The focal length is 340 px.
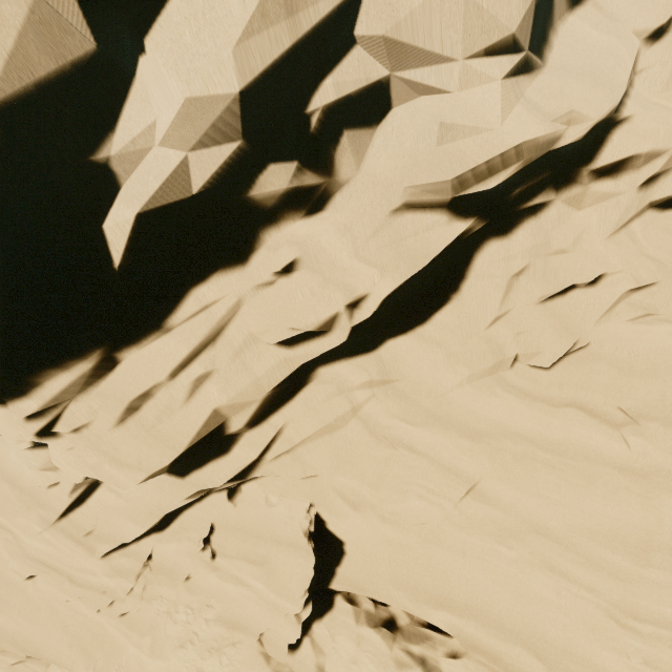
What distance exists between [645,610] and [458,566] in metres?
3.82

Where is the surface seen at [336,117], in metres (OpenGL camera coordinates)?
(0.01, 3.18, -4.89)

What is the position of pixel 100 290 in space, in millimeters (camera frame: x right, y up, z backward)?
(-3793, 735, -5406)

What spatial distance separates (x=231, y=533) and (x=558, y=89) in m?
12.8

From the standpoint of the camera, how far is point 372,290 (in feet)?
20.6

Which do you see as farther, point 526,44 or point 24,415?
point 24,415

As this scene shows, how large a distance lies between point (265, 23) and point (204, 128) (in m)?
1.35

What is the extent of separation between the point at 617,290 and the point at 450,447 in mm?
5432

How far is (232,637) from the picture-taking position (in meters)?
9.26

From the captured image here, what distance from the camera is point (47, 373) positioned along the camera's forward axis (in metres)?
6.09

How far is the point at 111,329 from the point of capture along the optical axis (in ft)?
19.9

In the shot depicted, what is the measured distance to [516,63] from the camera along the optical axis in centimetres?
499

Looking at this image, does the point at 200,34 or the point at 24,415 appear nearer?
the point at 200,34

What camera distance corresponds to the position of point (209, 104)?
4098mm

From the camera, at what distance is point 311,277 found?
20.5 feet

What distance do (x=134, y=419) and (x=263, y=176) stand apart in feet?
18.0

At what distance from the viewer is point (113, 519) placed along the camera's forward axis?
33.3ft

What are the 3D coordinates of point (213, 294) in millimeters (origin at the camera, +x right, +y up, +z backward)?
(-2297, 779, -6309)

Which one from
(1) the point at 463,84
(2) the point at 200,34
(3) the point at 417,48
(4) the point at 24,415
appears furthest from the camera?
(4) the point at 24,415

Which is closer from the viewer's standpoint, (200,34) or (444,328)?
(200,34)

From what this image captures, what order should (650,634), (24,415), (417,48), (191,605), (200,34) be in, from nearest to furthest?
1. (200,34)
2. (417,48)
3. (24,415)
4. (650,634)
5. (191,605)

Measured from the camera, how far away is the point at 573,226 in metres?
7.40

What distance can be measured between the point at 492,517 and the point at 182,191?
9.77m
